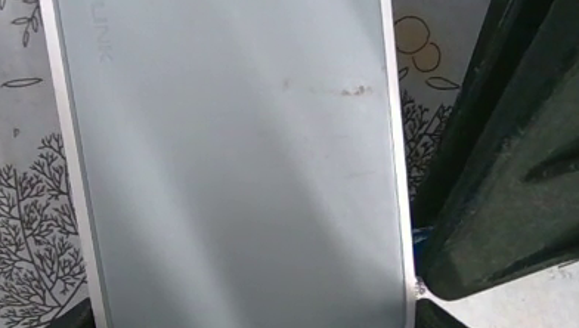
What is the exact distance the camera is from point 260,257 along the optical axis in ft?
0.436

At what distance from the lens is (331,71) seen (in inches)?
5.29

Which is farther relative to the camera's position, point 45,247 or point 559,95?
point 45,247

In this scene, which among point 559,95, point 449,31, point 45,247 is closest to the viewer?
point 559,95

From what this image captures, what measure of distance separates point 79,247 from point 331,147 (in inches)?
2.55

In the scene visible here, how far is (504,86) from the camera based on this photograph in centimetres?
13.9

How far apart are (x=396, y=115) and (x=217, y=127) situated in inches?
1.50

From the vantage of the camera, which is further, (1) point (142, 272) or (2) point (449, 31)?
(2) point (449, 31)

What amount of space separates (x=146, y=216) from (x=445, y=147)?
69 millimetres

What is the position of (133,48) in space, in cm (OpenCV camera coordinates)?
(-3.1, -2.3, 12.7)

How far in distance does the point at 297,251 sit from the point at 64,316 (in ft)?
0.165

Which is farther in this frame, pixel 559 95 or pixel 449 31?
pixel 449 31

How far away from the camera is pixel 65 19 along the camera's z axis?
0.125 metres

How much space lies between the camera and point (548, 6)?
0.434 ft

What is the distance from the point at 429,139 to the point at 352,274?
0.052m

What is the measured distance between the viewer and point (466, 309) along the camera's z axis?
175 millimetres

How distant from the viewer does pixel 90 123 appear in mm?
126

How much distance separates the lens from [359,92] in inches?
5.34

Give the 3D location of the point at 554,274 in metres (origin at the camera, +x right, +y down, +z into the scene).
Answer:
(0.077, 0.032, 0.183)

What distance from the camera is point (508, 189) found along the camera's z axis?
13.0 cm

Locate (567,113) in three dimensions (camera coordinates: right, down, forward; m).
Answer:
(0.052, -0.009, 0.122)

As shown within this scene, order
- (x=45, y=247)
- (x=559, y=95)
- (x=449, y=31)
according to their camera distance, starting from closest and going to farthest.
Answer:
(x=559, y=95) < (x=45, y=247) < (x=449, y=31)
